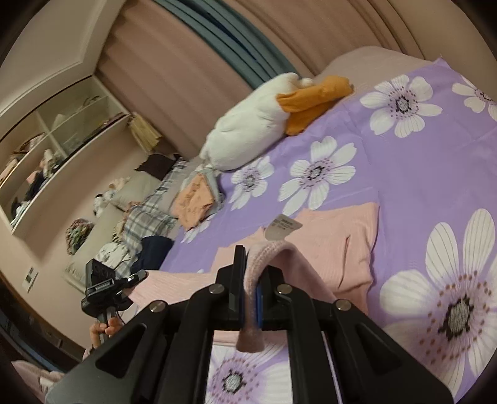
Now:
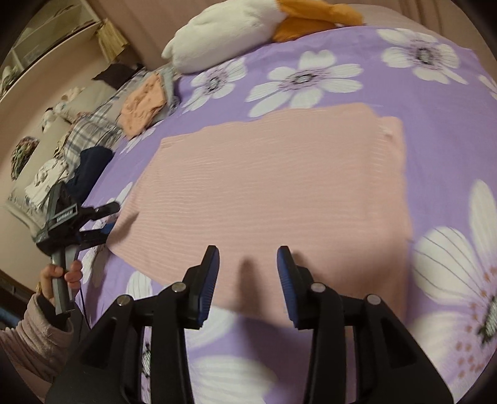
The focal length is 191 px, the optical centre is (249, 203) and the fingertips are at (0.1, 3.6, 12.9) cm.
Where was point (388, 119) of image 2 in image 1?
[367, 208]
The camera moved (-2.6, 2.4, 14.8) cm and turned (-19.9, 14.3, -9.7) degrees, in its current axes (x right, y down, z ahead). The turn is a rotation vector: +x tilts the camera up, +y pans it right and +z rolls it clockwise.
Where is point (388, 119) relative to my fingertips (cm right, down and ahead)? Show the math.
Match in image 1: (367, 208)
Lens distortion: too large to triangulate
Estimated depth: about 15.3 cm
Right of the camera: about 15.3 cm
Down from the camera: about -9.2 cm
From the fingertips = (right, down, depth) - fingertips = (15.3, -9.2, 15.3) - (0.1, 3.6, 12.9) = (15.2, -12.8, 2.4) cm
Would the fingertips close on that exact spot? no
